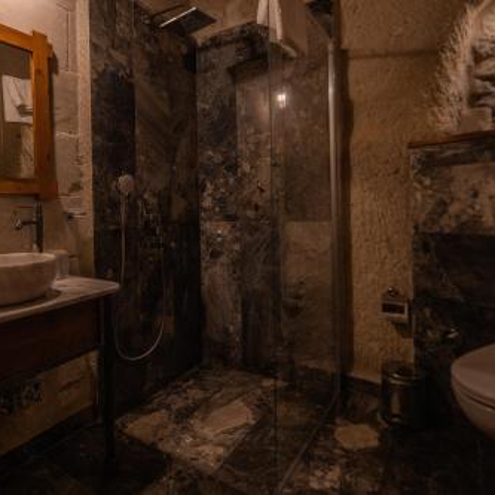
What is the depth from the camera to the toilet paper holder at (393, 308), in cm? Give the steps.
Edges: (395, 287), (395, 323)
Actual span across the line of sight ≈ 18.3 cm
Span in pixels = 323 - 287 = 36 px
Focal length ≈ 380 px
Depth = focal length · actual span / span in pixels = 380 · 18.3 / 36 = 193.2 cm
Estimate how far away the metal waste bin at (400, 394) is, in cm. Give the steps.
Edges: (402, 362), (402, 427)
Actual span across the line of sight ≈ 30.2 cm
Span in pixels = 427 - 362 = 65 px
Depth = focal length · actual span / span in pixels = 380 · 30.2 / 65 = 176.6 cm
